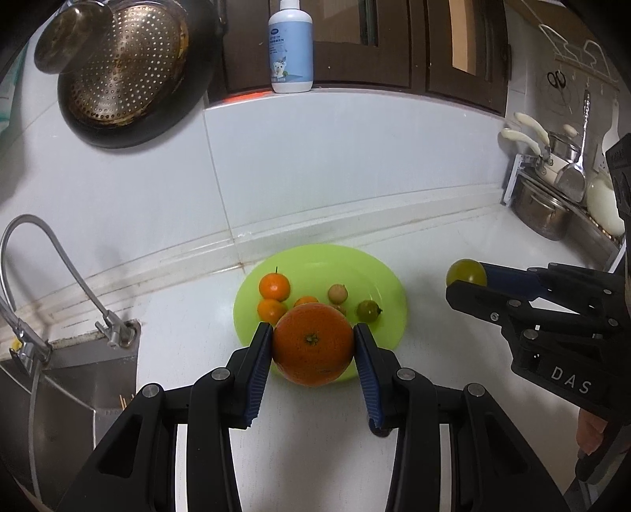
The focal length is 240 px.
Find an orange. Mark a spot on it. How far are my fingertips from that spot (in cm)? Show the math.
Where the fingertips would meet: at (312, 330), depth ≈ 13.1 cm
Orange: at (312, 344), depth ≈ 9.6 cm
Ahead = object depth - fingertip depth = 9.6 - 13.1 = -3.5 cm
Right of the fingertips ≈ 0.0 cm
Down from the fingertips ≈ -0.3 cm
Distance = √(ahead² + right² + down²) = √((-3.5)² + 0.0² + (-0.3)²) = 3.5 cm
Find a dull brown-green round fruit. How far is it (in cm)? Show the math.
Pixel: (369, 310)
Opposite edges: (358, 318), (377, 304)
Size in pixels = √((377 - 358)² + (318 - 304)²) = 24 px
Actual size ≈ 2.8 cm
Distance = focal length × actual size / size in pixels = 240 × 2.8 / 24 = 28.0 cm
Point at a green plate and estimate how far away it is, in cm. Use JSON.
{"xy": [310, 267], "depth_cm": 35.5}
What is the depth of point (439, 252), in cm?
38.5
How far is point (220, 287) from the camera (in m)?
0.347
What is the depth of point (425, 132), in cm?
34.6
